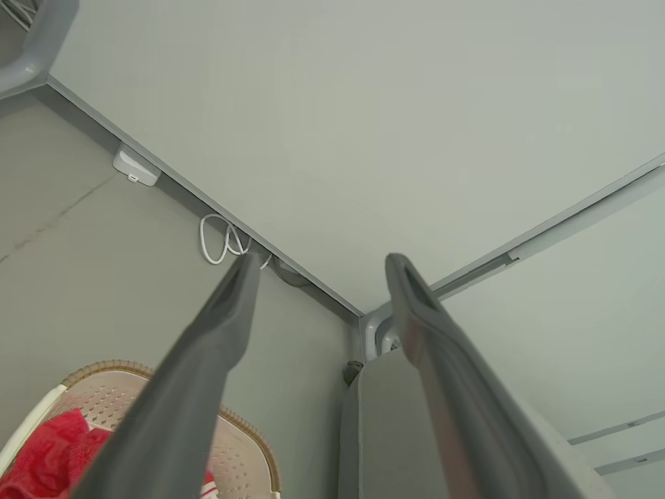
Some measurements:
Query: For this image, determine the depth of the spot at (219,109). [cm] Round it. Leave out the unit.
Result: 64
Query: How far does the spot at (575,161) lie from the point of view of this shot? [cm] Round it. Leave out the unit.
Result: 67
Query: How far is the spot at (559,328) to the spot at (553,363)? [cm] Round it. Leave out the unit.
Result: 18
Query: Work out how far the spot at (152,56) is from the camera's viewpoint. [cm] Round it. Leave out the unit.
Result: 58
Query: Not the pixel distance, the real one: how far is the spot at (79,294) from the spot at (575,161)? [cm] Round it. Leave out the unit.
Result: 94
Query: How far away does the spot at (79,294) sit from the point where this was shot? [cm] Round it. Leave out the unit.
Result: 53
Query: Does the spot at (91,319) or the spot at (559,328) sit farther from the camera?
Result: spot at (559,328)
